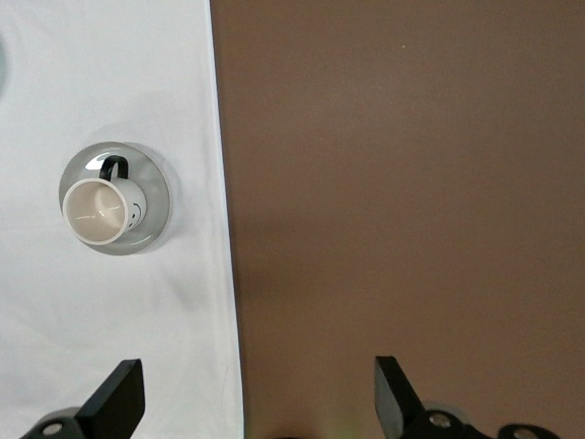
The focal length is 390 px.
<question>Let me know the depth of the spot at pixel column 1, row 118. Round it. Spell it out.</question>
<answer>Twenty-five inches.</answer>
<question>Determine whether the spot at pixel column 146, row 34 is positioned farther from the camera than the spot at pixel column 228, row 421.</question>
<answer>Nope.</answer>
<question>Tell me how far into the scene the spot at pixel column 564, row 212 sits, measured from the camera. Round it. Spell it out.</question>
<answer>Twenty-four inches.</answer>
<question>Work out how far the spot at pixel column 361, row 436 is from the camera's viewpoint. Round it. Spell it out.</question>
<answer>Twenty-seven inches.</answer>
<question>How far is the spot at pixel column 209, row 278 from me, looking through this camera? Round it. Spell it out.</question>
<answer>Twenty-six inches.</answer>
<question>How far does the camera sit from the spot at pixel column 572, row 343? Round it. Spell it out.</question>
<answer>Twenty-five inches.</answer>
